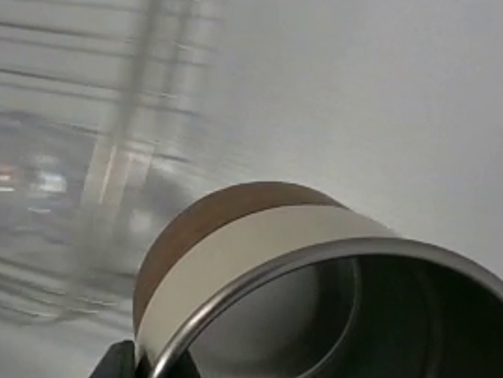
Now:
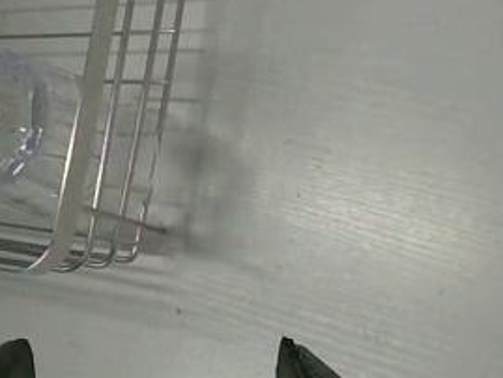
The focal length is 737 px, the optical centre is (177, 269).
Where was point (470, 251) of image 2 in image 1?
hidden
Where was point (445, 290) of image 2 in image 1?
hidden
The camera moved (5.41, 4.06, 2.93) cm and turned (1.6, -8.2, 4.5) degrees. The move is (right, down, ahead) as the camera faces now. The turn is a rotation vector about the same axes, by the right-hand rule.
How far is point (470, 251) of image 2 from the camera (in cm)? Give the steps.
Same point in image 1: hidden, so can't triangulate
Depth ≈ 34.1 cm
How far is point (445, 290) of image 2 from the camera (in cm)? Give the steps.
Same point in image 1: hidden, so can't triangulate
Depth ≈ 34.5 cm
